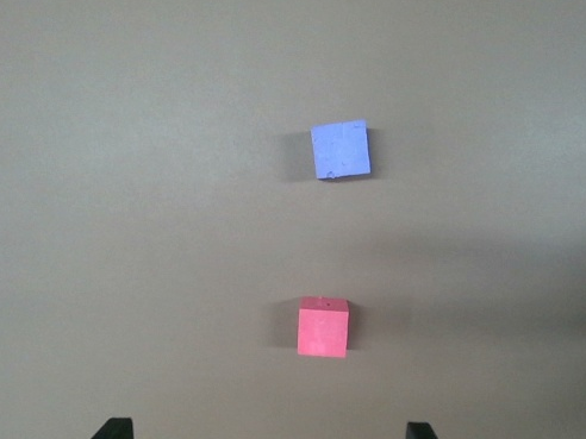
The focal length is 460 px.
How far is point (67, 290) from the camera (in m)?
0.626
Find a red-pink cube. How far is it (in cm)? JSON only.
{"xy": [323, 328], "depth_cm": 56.4}
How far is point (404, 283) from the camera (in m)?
0.606
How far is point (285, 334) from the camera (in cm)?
62.5
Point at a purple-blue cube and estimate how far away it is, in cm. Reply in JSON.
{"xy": [340, 150], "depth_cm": 52.3}
